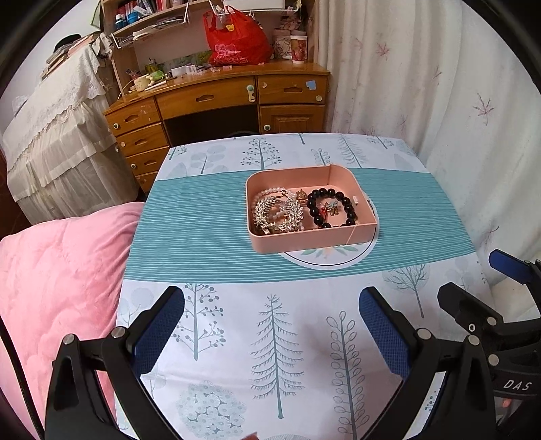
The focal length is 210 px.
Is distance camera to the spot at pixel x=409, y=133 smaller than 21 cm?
No.
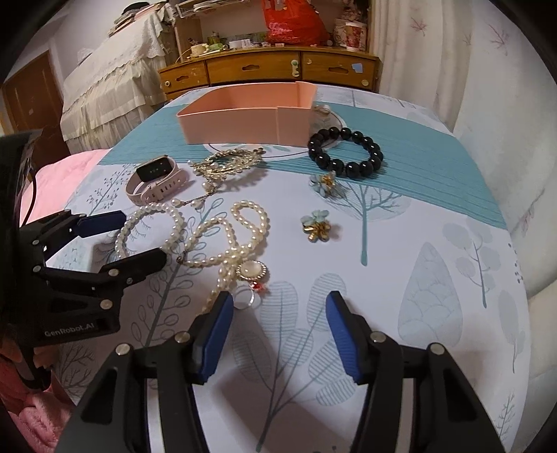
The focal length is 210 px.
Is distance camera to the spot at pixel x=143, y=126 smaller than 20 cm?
No.
